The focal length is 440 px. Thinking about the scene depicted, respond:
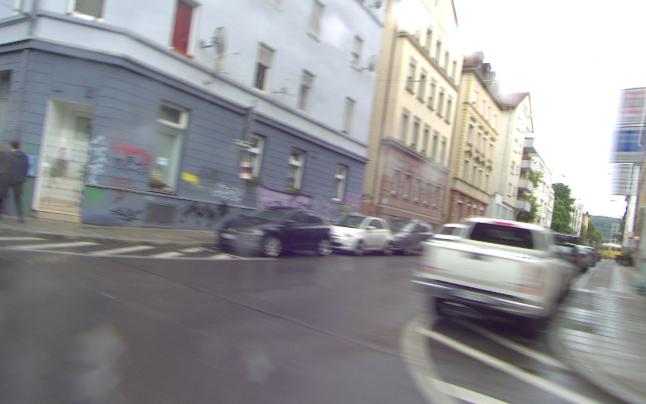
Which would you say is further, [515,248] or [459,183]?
[459,183]

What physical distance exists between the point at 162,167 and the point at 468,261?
456 inches

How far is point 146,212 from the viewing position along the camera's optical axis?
13.9 meters

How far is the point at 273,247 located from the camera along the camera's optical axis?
40.7 feet

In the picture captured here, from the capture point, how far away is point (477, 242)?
787 centimetres

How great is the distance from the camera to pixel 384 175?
27116 millimetres

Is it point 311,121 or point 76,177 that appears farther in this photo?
point 311,121

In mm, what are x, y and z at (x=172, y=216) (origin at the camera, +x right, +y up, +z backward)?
(-4832, -477, -14692)

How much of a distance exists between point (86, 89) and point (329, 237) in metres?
8.19

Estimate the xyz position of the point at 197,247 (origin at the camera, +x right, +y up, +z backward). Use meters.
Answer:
(-3.49, -1.23, -12.56)

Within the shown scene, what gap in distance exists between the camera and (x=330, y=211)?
22.3 m

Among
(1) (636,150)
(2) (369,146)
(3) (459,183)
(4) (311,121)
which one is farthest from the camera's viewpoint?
(3) (459,183)

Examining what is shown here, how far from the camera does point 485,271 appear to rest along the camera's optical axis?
6.19 m

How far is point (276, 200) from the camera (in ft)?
61.7

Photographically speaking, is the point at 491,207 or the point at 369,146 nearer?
the point at 369,146

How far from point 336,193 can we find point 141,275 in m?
16.1

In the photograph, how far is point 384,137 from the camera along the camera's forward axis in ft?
89.9

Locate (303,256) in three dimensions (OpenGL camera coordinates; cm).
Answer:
(-62, -167, -1405)

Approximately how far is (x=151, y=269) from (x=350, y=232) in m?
8.74

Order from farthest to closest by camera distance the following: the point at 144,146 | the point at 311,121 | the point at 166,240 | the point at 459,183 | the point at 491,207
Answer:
the point at 491,207 > the point at 459,183 > the point at 311,121 > the point at 144,146 > the point at 166,240

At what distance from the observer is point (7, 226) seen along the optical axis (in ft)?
35.4

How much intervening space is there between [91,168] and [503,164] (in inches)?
1967

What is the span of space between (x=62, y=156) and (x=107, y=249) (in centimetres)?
412
